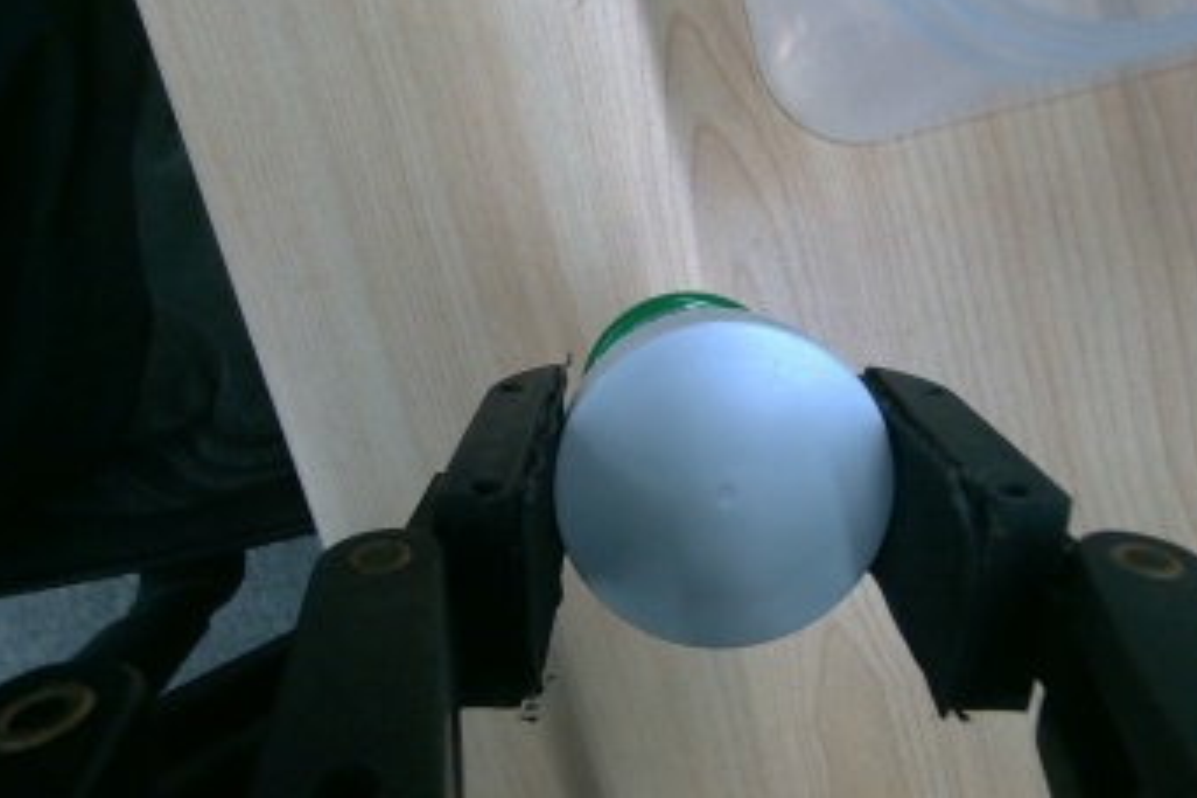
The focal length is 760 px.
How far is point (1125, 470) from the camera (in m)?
0.222
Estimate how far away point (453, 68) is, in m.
0.200
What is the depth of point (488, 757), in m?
0.224
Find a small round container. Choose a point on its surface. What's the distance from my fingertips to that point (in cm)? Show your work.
Where the fingertips would meet: at (706, 421), depth: about 11.2 cm
Small round container: at (726, 463), depth: about 8.3 cm
Ahead = object depth - fingertip depth = 8.3 - 11.2 = -2.9 cm
Right of the fingertips: about 0.0 cm
Down from the fingertips: about 0.3 cm
Distance = sqrt(ahead^2 + right^2 + down^2) = sqrt((-2.9)^2 + 0.0^2 + 0.3^2) = 2.9 cm
